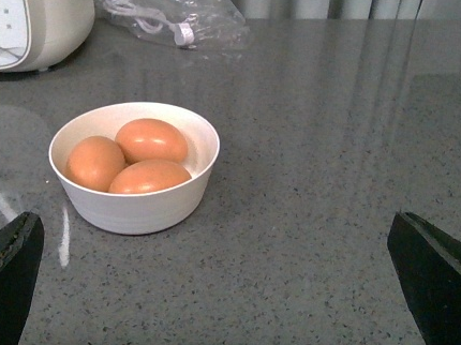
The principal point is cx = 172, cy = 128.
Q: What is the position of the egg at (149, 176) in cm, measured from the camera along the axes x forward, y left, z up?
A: (27.1, 1.5, -3.0)
